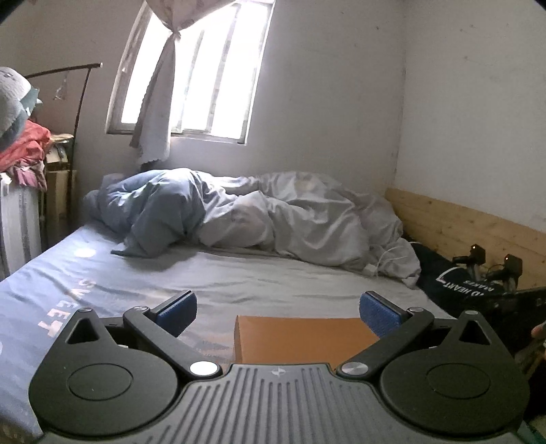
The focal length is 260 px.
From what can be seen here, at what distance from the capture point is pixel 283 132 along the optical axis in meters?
1.442

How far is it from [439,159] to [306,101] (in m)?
0.881

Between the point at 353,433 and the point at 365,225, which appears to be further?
the point at 365,225

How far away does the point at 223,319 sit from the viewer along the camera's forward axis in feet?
1.876

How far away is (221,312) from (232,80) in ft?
4.557

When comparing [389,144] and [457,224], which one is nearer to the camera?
[457,224]

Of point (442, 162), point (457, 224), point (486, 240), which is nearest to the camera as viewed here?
point (486, 240)

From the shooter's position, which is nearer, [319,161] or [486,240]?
[486,240]

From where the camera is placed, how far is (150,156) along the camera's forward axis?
1.195m

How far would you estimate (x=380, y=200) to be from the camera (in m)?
1.421

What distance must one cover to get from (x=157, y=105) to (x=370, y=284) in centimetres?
136.7

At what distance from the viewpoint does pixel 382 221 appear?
1269 millimetres

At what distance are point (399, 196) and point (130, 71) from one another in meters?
1.920

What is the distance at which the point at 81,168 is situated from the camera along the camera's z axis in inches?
45.56

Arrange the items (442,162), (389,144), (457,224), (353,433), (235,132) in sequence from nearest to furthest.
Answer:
(353,433) → (457,224) → (442,162) → (235,132) → (389,144)

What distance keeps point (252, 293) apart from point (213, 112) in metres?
1.182

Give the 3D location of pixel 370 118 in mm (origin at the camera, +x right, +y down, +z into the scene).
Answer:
(601, -784, 1528)

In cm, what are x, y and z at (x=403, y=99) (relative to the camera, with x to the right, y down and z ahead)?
(89.9, -99.0, 154.2)

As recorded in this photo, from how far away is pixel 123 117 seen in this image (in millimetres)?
1214

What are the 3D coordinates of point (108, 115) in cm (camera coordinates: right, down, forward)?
(-104.0, -70.8, 114.3)

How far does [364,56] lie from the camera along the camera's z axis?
1401 mm

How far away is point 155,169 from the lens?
1264mm

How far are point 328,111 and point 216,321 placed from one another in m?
1.403
